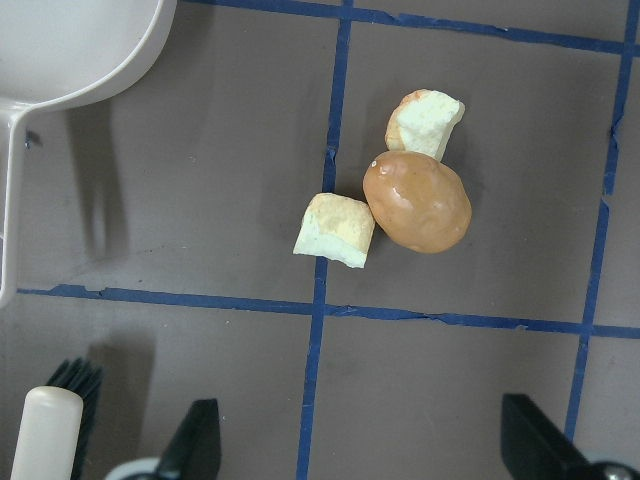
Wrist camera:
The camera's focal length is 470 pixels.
The handle at [12, 115]: how far above or below the gripper axis, as the wrist camera sees it? Use mm.
=> Up 122 millimeters
Relative to where the hand is now, is the handle at [12, 115] left or right?
=> Left
Would moving the gripper 60 millimeters in its pointing direction leave it still before the handle at [12, 115]? Write 1 for yes and 0 for no.
=> 1
